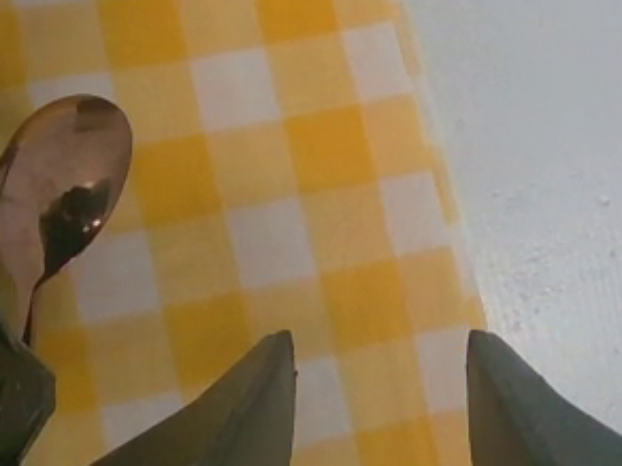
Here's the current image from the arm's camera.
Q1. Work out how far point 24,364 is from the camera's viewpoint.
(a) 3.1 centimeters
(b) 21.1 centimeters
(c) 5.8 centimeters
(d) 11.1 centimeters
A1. b

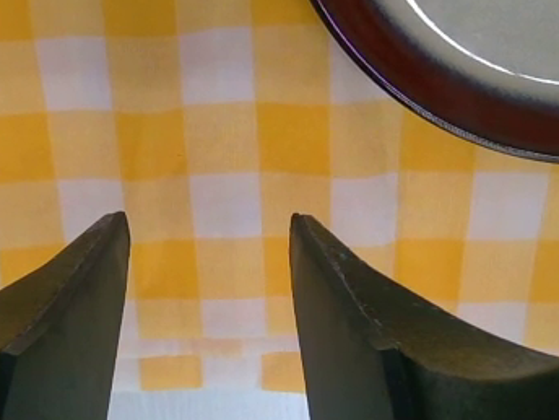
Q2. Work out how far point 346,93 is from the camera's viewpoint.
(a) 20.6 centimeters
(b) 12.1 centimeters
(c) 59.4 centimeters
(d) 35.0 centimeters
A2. a

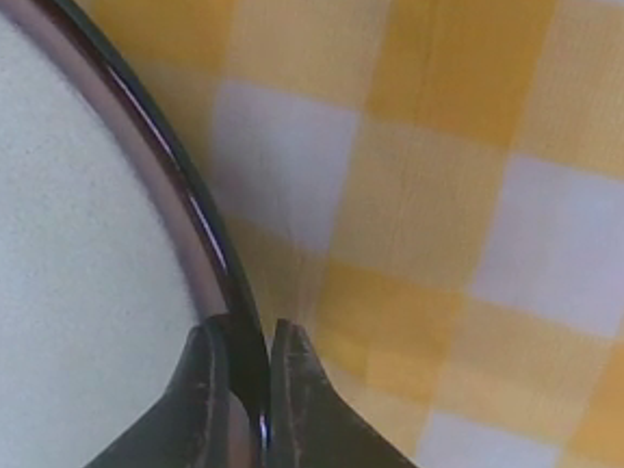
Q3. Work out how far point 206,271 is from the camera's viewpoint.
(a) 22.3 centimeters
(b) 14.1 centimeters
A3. b

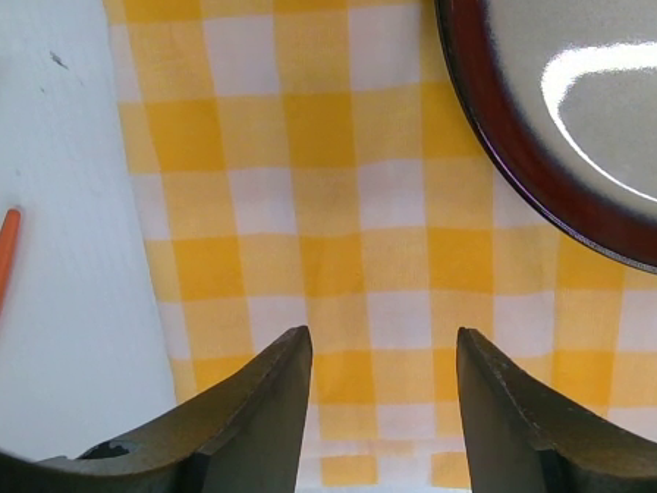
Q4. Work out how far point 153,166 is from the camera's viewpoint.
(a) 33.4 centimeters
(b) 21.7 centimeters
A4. b

